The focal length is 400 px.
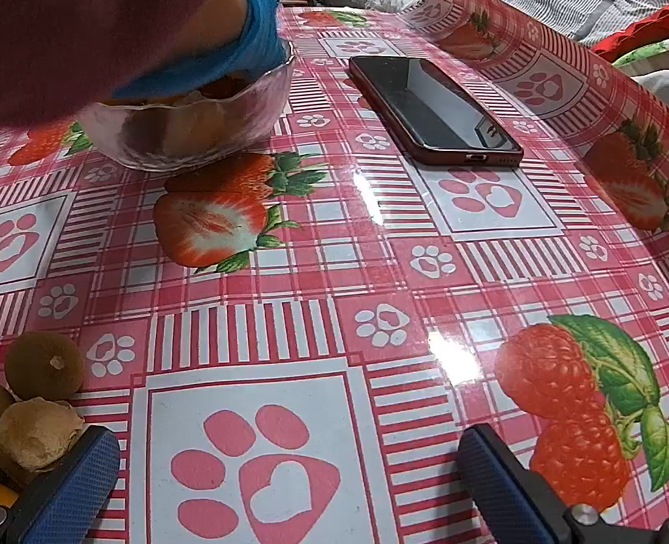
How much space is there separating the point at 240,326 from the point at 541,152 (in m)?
0.227

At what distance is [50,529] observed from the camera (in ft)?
0.182

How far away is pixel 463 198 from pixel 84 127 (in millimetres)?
199

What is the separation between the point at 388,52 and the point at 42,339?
37.7 centimetres

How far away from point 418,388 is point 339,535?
5.2cm

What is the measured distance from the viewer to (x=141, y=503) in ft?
0.294

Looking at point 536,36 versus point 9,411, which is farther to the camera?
point 536,36

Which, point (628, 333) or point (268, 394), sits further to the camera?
point (628, 333)

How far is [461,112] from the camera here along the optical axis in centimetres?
24.4

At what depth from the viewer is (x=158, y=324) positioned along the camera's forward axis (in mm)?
131

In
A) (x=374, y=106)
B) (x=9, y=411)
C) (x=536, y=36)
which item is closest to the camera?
(x=9, y=411)

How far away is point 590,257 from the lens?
174 millimetres

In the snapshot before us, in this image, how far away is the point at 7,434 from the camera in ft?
0.243

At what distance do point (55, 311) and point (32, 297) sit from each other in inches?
0.71

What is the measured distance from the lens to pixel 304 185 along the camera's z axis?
0.188 m

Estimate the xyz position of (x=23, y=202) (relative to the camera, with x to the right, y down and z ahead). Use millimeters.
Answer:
(-177, -46, 179)

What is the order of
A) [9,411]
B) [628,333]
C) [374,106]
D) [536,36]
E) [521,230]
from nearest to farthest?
[9,411] < [628,333] < [521,230] < [374,106] < [536,36]

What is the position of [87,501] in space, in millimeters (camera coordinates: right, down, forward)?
(-61, 57, 74)

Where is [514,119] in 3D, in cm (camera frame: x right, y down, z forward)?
(13.8, -11.8, 26.8)

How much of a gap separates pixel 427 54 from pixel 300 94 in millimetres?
177

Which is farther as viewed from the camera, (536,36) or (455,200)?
(536,36)

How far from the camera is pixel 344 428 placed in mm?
112

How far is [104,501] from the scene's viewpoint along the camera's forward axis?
0.083 meters
